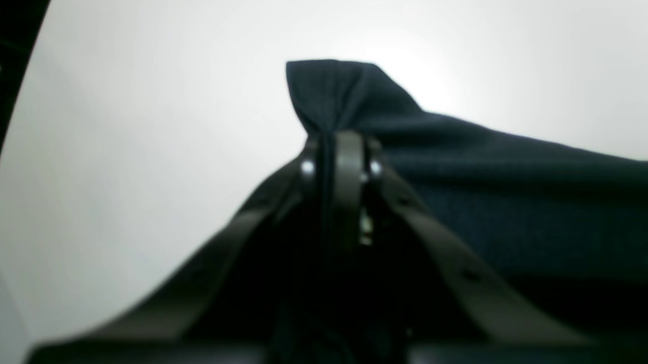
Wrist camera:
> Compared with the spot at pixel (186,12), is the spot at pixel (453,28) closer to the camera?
Yes.
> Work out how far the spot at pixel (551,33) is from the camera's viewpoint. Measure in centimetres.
About 17.7 centimetres.
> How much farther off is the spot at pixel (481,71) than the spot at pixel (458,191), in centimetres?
About 2.6 centimetres.
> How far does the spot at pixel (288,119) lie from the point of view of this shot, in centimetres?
About 20.0 centimetres.
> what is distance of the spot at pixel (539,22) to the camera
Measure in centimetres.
About 18.0 centimetres.
